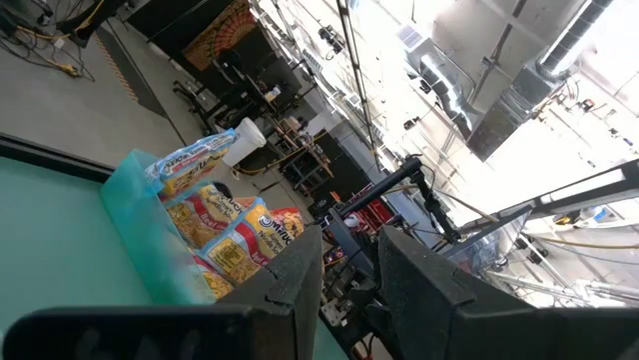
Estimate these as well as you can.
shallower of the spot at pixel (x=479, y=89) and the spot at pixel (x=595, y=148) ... the spot at pixel (x=595, y=148)
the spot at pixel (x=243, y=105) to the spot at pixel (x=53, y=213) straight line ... 4.49 meters
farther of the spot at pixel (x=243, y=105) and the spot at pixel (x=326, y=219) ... the spot at pixel (x=243, y=105)
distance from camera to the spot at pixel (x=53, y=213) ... 0.32 meters
